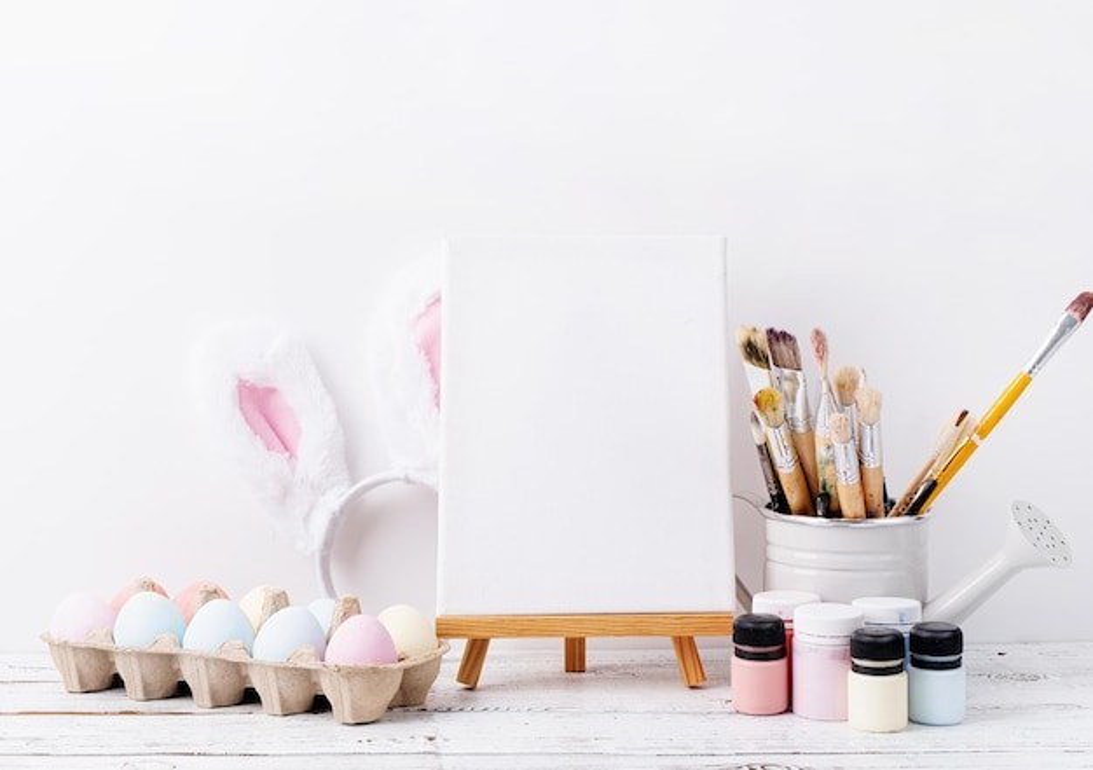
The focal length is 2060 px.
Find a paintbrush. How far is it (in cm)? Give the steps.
Location: (823, 425)
Edge pixels: (819, 329), (830, 512)
Apparent size = √((830 - 819)² + (512 - 329)²) = 183 px
Physical size ≈ 12.1 cm
Distance from the camera = focal length · physical size / apparent size = 2060 · 12.1 / 183 = 136.2 cm
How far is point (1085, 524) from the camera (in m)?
1.480
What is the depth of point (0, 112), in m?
1.470
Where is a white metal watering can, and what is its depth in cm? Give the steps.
Location: (894, 559)
Edge pixels: (737, 580), (1069, 563)
Apparent size = √((1069 - 737)² + (580 - 563)²) = 332 px
Physical size ≈ 21.6 cm
Distance from the camera = focal length · physical size / apparent size = 2060 · 21.6 / 332 = 134.0 cm
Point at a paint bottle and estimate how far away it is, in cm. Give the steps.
Location: (823, 659)
Edge pixels: (818, 718), (826, 603)
Apparent size = √((826 - 818)² + (718 - 603)²) = 115 px
Physical size ≈ 7.1 cm
Distance from the camera = focal length · physical size / apparent size = 2060 · 7.1 / 115 = 127.2 cm
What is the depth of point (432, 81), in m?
1.465
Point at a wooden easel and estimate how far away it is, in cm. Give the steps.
Location: (580, 634)
Edge pixels: (437, 634), (730, 634)
Apparent size = 730 - 437 = 293 px
Physical size ≈ 19.0 cm
Distance from the camera = focal length · physical size / apparent size = 2060 · 19.0 / 293 = 133.6 cm
